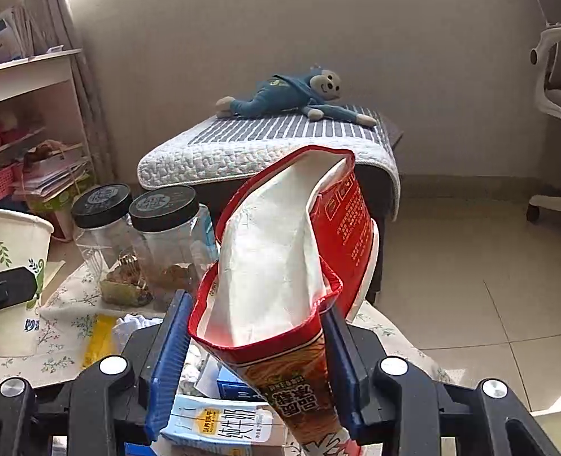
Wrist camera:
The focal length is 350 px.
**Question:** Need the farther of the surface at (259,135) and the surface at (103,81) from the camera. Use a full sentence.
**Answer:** Out of the surface at (259,135) and the surface at (103,81), the one further from the camera is the surface at (103,81).

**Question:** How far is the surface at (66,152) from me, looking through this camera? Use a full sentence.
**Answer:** The camera sees the surface at (66,152) at a depth of 1.166m.

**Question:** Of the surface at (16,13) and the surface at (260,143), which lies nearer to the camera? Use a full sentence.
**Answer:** Of the surface at (16,13) and the surface at (260,143), the shallower in depth is the surface at (260,143).

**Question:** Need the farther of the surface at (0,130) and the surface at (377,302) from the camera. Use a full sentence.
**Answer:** Of the surface at (0,130) and the surface at (377,302), the more remote from the camera is the surface at (0,130).

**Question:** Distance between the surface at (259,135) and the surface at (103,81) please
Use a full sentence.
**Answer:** The segment joining the surface at (259,135) and the surface at (103,81) has a length of 0.947m.

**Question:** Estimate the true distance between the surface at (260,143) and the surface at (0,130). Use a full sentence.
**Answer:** Measured point to point, the surface at (260,143) and the surface at (0,130) are 1.125m apart.

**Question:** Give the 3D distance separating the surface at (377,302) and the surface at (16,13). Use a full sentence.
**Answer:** The surface at (377,302) and the surface at (16,13) sit about 1.680m from each other.

